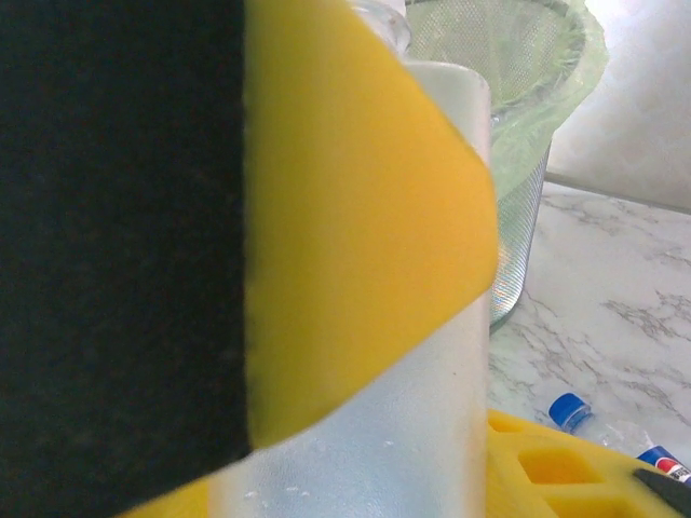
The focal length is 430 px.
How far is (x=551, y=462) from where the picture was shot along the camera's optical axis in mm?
71

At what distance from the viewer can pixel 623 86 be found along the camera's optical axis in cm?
47.4

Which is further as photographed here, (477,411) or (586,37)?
(586,37)

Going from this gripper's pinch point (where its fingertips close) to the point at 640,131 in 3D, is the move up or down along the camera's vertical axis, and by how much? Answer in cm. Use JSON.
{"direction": "up", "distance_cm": 19.1}

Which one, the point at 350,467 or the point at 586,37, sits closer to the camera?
the point at 350,467

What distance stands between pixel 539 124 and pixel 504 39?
6.17 inches

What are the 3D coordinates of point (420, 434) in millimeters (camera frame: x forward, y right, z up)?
(66, 12, -27)

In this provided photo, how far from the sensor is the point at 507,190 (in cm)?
30.4

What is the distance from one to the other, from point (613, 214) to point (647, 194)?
0.062 meters

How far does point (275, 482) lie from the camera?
6.5 cm

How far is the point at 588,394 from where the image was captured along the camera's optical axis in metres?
0.398

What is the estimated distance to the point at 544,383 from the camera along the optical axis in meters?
0.415

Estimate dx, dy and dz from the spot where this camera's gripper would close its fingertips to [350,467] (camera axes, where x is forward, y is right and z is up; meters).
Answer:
(-0.029, 0.000, 0.005)

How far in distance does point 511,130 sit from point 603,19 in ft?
1.013

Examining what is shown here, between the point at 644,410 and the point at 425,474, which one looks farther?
the point at 644,410

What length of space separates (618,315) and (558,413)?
146 millimetres

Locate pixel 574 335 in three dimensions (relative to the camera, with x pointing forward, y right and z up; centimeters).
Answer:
(44.0, 23.9, -7.6)

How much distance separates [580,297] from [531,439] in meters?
0.454

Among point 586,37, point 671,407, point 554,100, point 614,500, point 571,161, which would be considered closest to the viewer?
point 614,500

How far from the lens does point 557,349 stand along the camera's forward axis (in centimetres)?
43.4

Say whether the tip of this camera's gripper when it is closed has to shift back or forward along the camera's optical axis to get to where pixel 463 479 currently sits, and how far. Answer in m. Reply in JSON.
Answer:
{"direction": "back", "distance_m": 0.025}

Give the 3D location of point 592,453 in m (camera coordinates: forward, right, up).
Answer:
(0.068, 0.040, -0.031)

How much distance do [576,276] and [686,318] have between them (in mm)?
107

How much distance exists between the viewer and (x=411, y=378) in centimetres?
6.5

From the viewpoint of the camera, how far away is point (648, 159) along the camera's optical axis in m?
0.513

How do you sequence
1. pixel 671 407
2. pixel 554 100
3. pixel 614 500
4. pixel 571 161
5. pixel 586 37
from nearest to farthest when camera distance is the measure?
pixel 614 500
pixel 554 100
pixel 586 37
pixel 671 407
pixel 571 161

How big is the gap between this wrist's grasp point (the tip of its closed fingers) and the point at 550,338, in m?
0.413
